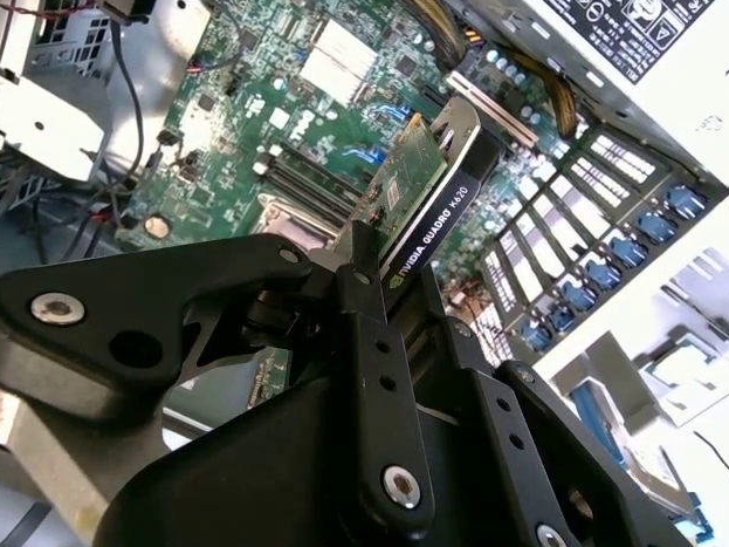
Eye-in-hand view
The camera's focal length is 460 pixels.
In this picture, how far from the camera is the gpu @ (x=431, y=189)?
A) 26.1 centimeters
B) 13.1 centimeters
B
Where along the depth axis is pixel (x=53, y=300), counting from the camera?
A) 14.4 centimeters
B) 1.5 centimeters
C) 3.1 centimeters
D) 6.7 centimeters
D
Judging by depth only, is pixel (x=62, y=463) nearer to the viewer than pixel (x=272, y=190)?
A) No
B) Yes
B
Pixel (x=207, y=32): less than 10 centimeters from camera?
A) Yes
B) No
B
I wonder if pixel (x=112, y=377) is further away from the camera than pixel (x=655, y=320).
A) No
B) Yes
A
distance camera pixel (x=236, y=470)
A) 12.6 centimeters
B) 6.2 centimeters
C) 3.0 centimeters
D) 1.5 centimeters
B
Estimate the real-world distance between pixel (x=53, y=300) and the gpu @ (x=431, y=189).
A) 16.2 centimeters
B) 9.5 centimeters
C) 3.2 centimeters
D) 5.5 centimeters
B
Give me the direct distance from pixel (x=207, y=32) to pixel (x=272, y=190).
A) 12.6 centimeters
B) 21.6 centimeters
A
